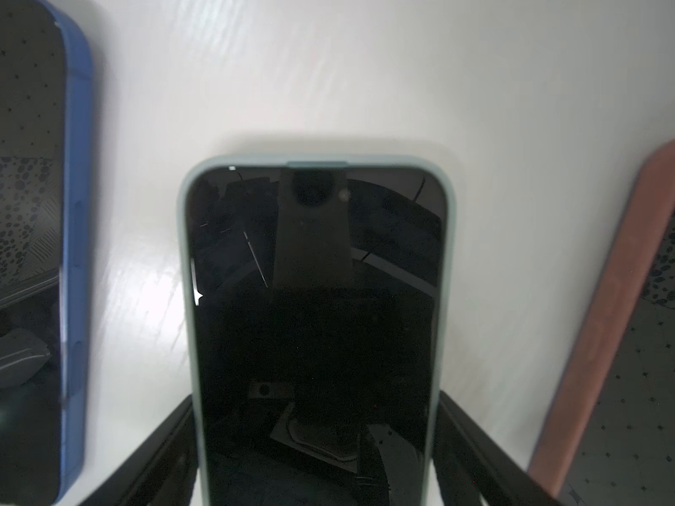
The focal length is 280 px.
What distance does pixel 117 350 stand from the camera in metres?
0.09

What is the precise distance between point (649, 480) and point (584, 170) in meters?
0.10

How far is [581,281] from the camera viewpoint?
101 millimetres

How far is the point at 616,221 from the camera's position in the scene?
9.9 centimetres

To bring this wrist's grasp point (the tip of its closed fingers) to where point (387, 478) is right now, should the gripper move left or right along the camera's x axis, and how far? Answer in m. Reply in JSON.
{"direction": "right", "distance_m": 0.023}

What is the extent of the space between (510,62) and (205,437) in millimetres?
139

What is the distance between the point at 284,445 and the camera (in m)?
0.09

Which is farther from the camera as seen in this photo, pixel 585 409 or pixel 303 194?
pixel 585 409

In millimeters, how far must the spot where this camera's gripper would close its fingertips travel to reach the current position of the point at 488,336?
63

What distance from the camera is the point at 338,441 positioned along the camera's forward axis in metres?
0.09

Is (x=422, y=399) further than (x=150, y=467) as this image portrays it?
Yes

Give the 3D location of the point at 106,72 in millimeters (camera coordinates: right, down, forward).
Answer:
(-66, -48, 74)

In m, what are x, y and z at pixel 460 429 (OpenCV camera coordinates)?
(0.033, 0.044, 0.080)

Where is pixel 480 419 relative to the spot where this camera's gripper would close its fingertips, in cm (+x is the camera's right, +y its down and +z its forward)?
(5.8, 0.7, 1.1)

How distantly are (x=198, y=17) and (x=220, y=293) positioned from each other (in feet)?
0.24

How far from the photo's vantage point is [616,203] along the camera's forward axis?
98mm

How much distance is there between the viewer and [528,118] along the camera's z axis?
90mm

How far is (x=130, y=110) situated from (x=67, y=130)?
0.054ft

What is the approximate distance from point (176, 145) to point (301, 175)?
39mm

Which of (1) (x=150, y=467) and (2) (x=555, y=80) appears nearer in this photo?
(1) (x=150, y=467)

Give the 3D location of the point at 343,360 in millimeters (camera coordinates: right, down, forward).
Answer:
(1, 30, 86)

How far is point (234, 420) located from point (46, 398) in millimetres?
61

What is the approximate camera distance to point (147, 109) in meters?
0.08

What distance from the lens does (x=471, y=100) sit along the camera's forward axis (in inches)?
3.44

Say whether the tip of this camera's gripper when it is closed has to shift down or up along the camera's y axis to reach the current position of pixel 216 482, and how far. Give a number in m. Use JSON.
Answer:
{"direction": "down", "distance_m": 0.018}
